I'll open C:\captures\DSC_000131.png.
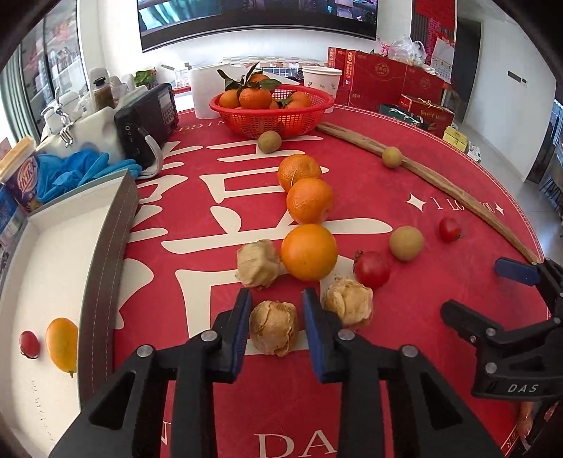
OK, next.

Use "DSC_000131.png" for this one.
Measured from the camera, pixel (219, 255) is 15 centimetres away.
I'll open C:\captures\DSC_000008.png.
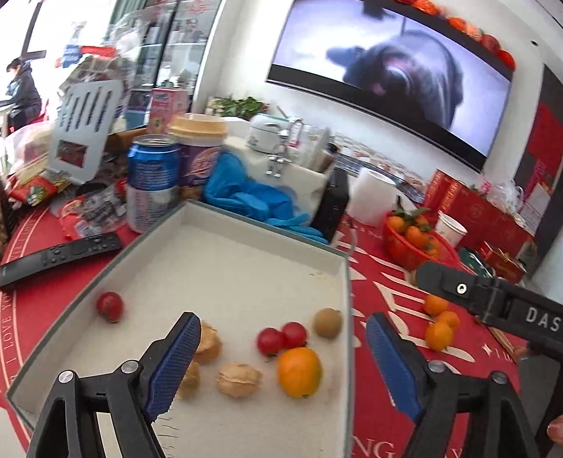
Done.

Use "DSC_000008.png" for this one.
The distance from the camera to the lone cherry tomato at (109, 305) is 15 centimetres.
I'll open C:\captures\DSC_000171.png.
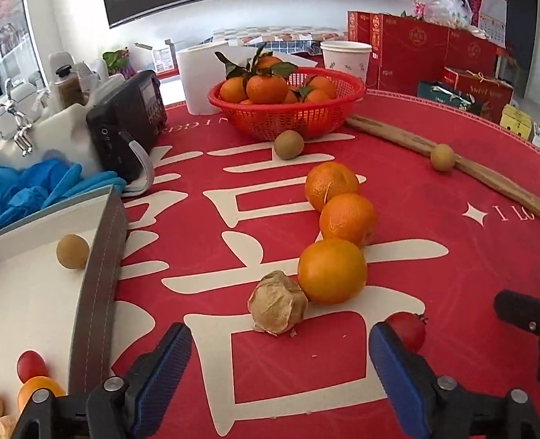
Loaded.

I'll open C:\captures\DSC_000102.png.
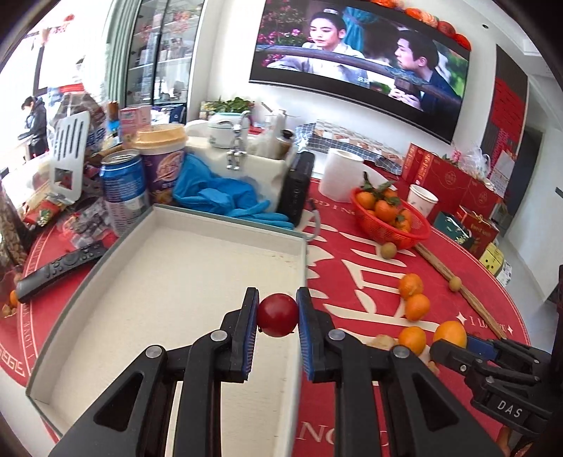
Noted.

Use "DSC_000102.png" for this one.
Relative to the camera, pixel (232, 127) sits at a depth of 26 centimetres.
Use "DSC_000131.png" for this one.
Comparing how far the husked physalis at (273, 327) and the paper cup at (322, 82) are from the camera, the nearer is the husked physalis.
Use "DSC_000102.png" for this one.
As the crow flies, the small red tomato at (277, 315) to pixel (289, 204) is 23 centimetres.
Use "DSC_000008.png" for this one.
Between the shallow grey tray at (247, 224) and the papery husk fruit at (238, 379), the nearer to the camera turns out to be the papery husk fruit.
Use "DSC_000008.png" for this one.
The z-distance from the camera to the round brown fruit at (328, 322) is 21 centimetres.
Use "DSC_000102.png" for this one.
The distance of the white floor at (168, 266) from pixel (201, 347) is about 19 centimetres.
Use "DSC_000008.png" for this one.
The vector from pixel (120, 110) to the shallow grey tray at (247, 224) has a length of 31 centimetres.
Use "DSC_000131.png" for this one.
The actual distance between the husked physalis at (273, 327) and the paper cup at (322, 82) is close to 37 centimetres.
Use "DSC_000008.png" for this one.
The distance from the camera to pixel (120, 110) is 32 centimetres.
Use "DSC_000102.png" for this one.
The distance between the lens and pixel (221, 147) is 28 centimetres.
